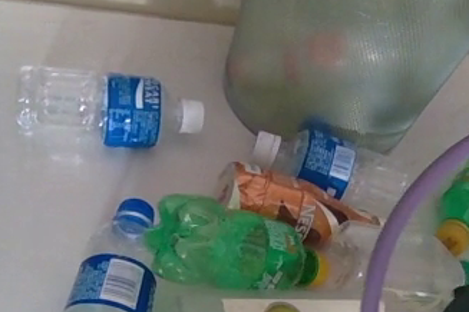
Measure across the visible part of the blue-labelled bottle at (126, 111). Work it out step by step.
True size ~ 15.8 cm
Edges: (17, 99), (202, 120)
Size in pixels = sqrt((202 - 17)**2 + (120 - 99)**2) = 186 px
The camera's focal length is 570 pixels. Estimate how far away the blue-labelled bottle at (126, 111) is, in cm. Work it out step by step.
Distance from the camera = focal length * true size / size in pixels = 570 * 15.8 / 186 = 48.4 cm
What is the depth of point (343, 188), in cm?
50.1
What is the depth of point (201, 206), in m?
0.377
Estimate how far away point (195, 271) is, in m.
0.374
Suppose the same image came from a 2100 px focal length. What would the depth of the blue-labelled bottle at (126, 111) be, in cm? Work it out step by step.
Distance from the camera = focal length * true size / size in pixels = 2100 * 15.8 / 186 = 178.4 cm
